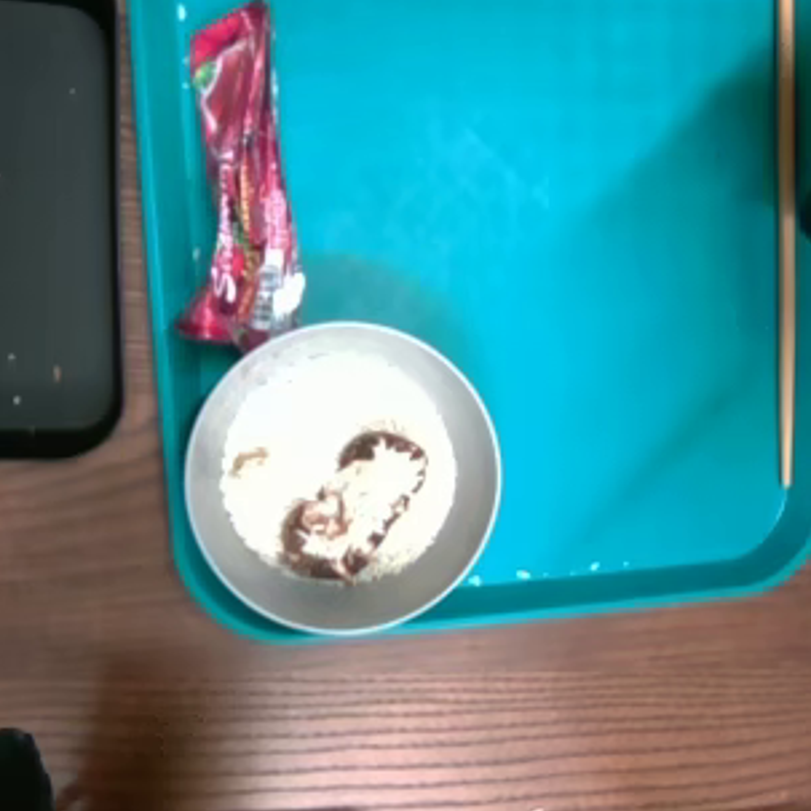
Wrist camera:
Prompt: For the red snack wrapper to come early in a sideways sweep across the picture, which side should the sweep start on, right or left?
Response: Left

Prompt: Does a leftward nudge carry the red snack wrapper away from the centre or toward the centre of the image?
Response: Away from the centre

